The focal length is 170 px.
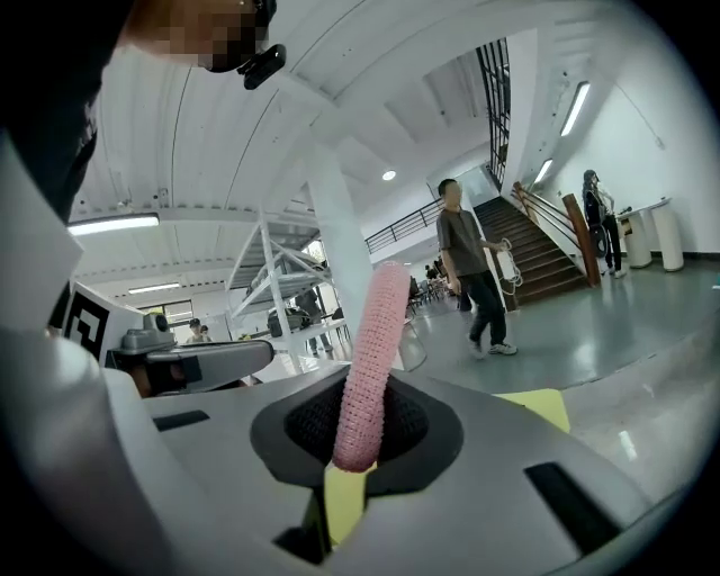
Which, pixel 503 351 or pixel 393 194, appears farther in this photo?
pixel 393 194

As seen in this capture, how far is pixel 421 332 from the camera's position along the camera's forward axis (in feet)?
8.770

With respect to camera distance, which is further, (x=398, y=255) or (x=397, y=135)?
(x=398, y=255)

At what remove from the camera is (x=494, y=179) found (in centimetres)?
394.8

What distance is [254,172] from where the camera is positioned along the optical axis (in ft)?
5.281

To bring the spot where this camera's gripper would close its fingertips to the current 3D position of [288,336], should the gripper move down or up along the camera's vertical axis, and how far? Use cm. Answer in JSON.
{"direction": "down", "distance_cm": 26.5}

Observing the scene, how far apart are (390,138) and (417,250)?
3900mm

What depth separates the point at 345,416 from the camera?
2.92 inches

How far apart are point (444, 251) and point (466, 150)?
533.6 cm

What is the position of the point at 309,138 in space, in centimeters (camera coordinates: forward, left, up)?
(132.5, 50.6, 139.8)

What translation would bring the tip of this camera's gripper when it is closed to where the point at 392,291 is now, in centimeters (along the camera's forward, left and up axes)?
(-1.0, -2.4, 4.8)

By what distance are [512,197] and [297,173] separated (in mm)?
5027

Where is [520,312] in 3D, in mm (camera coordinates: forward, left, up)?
(1748, -2057, -374)

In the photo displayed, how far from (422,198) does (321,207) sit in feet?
18.690

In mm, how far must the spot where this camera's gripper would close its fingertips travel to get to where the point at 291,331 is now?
1554

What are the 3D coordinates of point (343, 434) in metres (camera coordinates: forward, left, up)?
(0.071, 0.010, -0.078)

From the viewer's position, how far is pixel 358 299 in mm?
1161

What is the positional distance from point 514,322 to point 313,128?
3.032 metres

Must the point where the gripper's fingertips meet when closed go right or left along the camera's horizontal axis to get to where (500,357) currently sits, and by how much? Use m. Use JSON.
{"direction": "right", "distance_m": 1.215}

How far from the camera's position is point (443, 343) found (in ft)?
6.378

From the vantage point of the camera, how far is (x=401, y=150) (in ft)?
14.506

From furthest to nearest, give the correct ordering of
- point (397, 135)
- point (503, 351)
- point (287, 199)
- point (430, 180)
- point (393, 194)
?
1. point (393, 194)
2. point (430, 180)
3. point (397, 135)
4. point (287, 199)
5. point (503, 351)

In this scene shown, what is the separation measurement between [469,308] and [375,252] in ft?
16.814

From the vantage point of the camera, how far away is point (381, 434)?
0.075 meters

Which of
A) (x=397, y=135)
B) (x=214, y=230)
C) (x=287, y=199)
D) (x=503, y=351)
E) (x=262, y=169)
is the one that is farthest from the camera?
(x=397, y=135)

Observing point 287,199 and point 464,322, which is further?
point 464,322

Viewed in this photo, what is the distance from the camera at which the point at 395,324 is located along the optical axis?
0.092m
